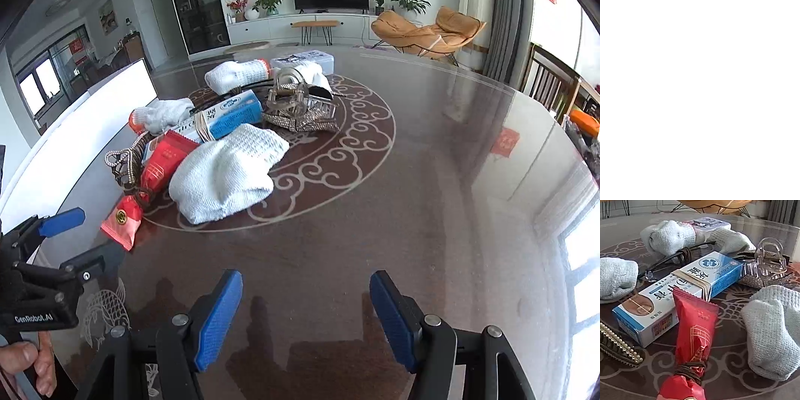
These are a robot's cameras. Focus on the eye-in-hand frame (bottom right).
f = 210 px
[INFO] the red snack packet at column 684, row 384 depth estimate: 11.9 cm
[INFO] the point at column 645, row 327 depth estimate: 16.0 cm
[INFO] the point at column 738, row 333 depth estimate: 19.8 cm
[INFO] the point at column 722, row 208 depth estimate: 173.4 cm
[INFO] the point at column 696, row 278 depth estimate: 20.8 cm
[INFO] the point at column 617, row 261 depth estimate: 21.6 cm
